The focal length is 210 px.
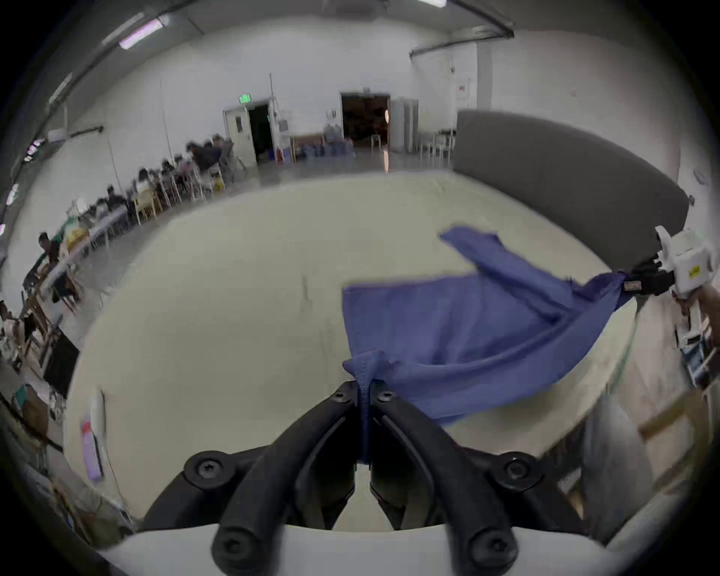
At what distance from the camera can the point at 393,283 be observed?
1.435ft

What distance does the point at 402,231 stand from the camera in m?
0.615

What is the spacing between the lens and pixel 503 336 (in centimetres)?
32.3

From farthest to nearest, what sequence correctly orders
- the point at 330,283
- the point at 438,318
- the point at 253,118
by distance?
the point at 253,118 > the point at 330,283 > the point at 438,318

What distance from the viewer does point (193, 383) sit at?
0.268 metres

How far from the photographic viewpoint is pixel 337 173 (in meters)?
3.585

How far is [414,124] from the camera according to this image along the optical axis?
5.012m

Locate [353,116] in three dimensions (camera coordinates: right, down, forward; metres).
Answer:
(-0.214, -5.614, 5.475)

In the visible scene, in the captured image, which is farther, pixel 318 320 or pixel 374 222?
pixel 374 222

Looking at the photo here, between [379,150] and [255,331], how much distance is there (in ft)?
24.780

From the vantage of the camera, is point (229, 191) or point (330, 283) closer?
point (330, 283)

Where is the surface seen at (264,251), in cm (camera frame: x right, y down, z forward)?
(-27.0, -10.6, 56.1)

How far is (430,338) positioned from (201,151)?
16.356 ft

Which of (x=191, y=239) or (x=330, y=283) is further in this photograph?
(x=191, y=239)

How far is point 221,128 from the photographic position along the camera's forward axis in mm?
4140

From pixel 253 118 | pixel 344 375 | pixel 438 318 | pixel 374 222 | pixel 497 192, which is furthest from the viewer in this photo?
pixel 253 118

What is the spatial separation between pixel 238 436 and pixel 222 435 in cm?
2.8

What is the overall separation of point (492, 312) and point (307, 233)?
0.539 metres

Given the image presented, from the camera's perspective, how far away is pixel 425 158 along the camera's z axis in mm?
5092

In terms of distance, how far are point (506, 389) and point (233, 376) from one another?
386 millimetres

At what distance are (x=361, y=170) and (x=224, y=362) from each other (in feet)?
13.596

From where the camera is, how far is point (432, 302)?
0.390 meters

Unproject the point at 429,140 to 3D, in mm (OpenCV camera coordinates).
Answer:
(2155, -4588, 5379)
